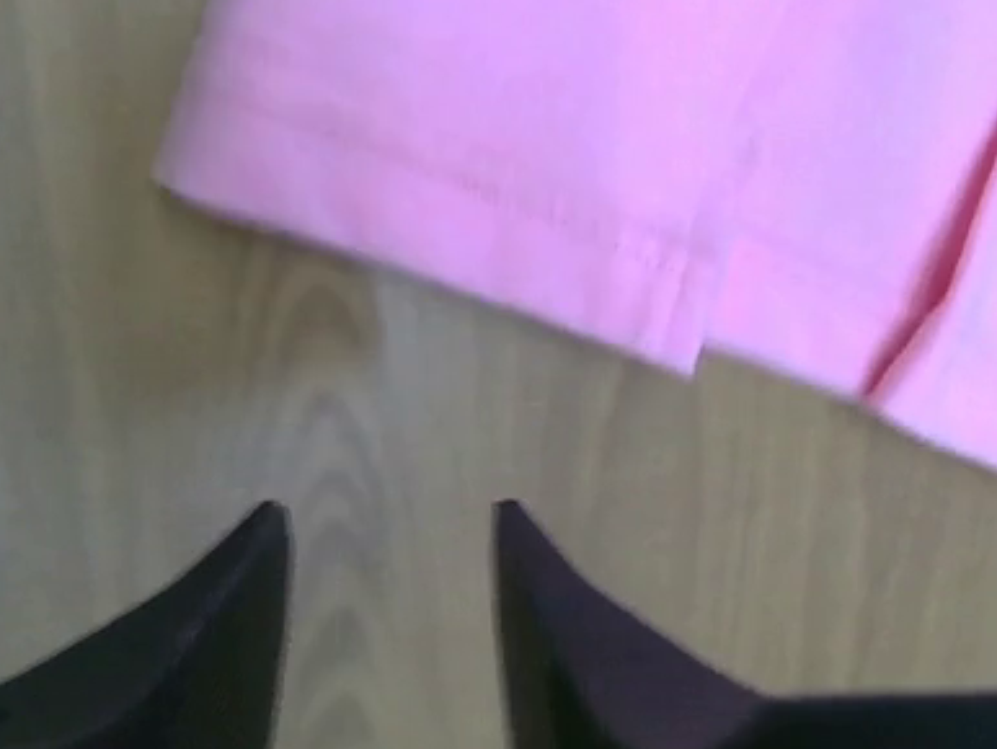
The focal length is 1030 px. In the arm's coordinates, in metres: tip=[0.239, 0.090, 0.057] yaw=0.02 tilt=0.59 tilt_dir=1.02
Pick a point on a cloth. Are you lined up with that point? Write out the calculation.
Cloth: at (835, 76)
Spot straight below the gripper: (316, 416)
Error right in the image ≈ 0.103 m
Error up in the image ≈ 0.056 m
Image right, in the arm's axes = (cos(yaw), sin(yaw)) = (cos(0.02), sin(0.02)) = (1.000, 0.020)
Image up, in the arm's axes = (-sin(yaw), cos(yaw)) = (-0.020, 1.000)
Move = error right × image right + error up × image up = 0.103 × (1.000, 0.020) + 0.056 × (-0.020, 1.000) = (0.102, 0.058) m
New position = tip + move = (0.239, 0.090) + (0.102, 0.058) = (0.341, 0.148) m
Distance to move = √(0.102² + 0.058²) = 0.117 m
Lined up (within 0.02 m)? 0.117 ≥ 0.02, so no
